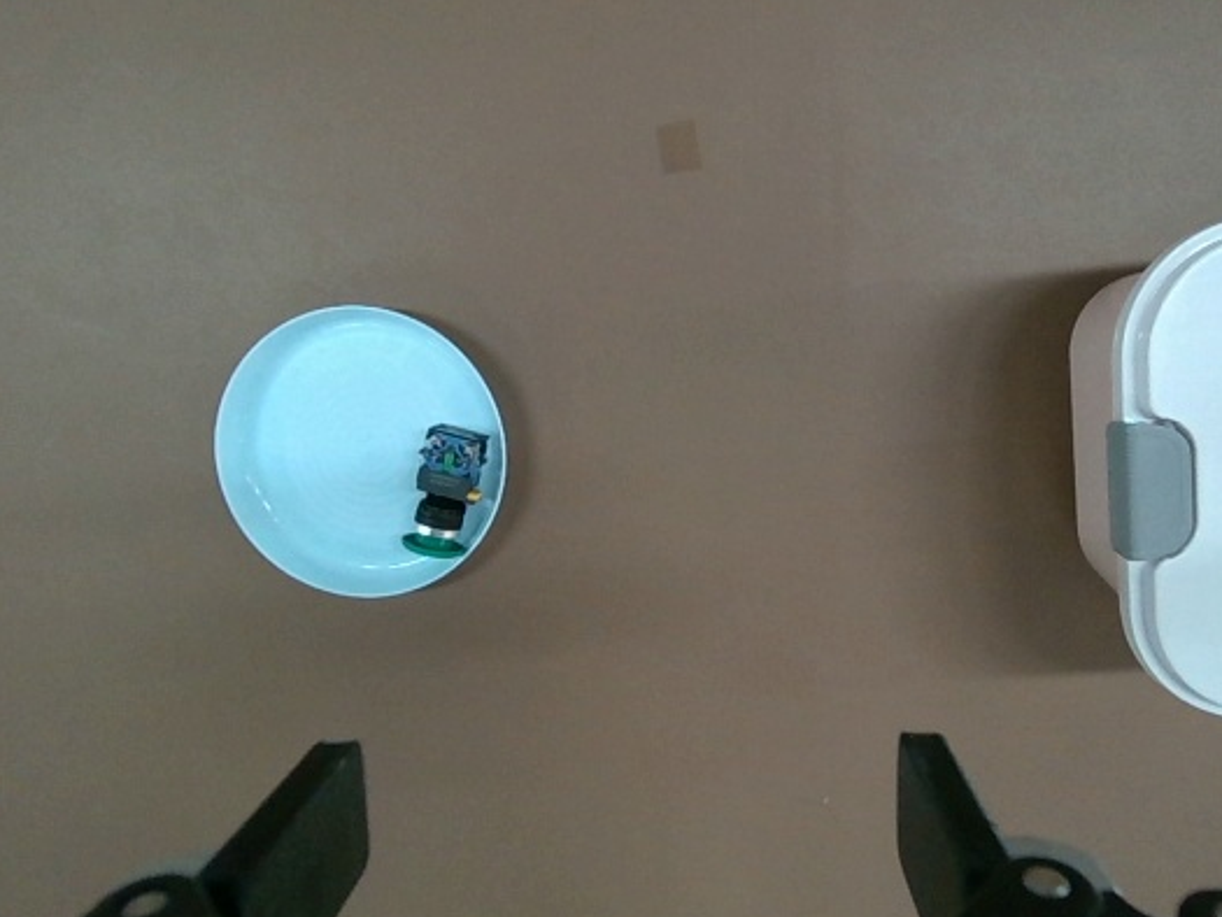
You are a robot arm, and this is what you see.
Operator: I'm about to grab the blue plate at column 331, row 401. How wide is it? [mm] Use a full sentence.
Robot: The true width of the blue plate at column 331, row 401 is 185 millimeters.
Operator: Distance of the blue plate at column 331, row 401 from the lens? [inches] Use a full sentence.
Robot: The estimated depth of the blue plate at column 331, row 401 from the camera is 22.6 inches.
